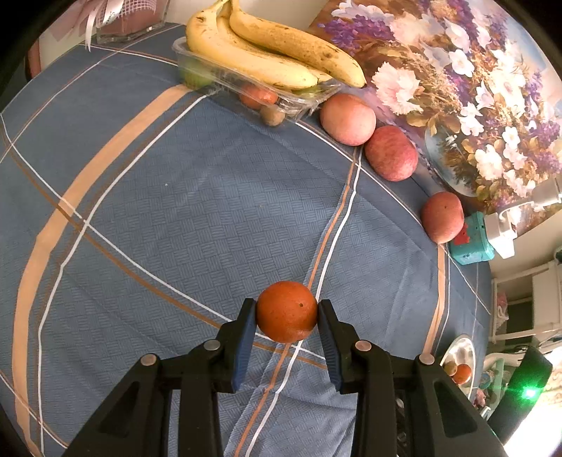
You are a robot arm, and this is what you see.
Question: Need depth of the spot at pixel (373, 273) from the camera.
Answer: Approximately 0.209 m

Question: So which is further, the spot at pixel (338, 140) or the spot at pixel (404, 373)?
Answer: The spot at pixel (338, 140)

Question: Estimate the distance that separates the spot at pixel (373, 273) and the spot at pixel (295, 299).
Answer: Approximately 0.135 m

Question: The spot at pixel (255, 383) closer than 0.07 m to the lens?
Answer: No

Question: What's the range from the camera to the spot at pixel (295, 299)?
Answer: Approximately 0.106 m

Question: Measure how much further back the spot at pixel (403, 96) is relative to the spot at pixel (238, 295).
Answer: Approximately 0.057 m

